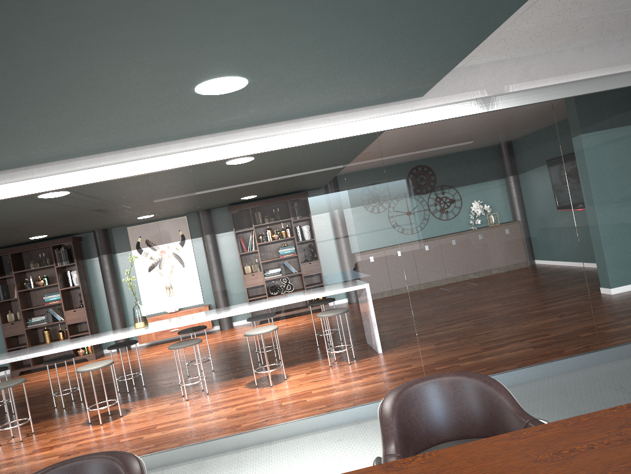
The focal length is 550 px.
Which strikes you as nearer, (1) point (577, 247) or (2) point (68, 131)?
(2) point (68, 131)

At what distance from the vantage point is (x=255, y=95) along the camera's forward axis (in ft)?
9.14

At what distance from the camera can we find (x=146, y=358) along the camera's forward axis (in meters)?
7.79

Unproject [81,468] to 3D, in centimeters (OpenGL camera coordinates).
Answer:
(-69, -68, -161)

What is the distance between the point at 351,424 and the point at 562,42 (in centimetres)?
286

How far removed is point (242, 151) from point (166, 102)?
1028 millimetres

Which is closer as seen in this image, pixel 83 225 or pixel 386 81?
pixel 386 81

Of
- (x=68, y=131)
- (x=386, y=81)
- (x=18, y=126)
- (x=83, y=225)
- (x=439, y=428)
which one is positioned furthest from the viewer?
(x=83, y=225)

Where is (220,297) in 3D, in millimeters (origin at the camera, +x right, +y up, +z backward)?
(-625, -399, -3588)

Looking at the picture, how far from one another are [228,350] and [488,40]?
2494 mm

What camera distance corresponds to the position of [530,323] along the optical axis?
3797mm

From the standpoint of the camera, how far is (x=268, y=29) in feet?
6.45

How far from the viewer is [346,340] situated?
367 cm

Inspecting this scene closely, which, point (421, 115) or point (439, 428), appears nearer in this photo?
point (439, 428)

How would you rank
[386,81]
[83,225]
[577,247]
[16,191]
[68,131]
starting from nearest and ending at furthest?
[68,131] < [386,81] < [16,191] < [577,247] < [83,225]

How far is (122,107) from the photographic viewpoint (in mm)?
2549

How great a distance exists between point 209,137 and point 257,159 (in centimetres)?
34

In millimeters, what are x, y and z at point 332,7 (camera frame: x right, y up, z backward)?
(58, 788, -1880)

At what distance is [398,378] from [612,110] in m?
2.42

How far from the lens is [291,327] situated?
143 inches

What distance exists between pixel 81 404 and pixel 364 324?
3.67 m

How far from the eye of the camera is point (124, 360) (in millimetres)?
8007

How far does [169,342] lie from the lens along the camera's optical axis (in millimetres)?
8973
